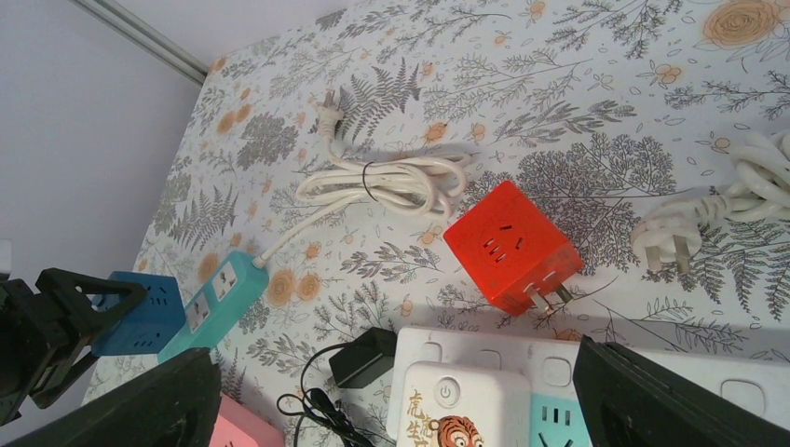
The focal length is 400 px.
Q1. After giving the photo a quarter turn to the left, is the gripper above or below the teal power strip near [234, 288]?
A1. Above

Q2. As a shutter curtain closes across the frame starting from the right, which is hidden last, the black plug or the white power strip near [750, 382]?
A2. The black plug

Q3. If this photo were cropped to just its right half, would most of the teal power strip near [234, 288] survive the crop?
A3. No

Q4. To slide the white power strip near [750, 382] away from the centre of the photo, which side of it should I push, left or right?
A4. Left

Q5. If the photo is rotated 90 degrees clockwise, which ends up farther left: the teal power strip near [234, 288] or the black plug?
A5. The black plug

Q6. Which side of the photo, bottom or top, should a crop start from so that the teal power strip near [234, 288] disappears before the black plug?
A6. Top

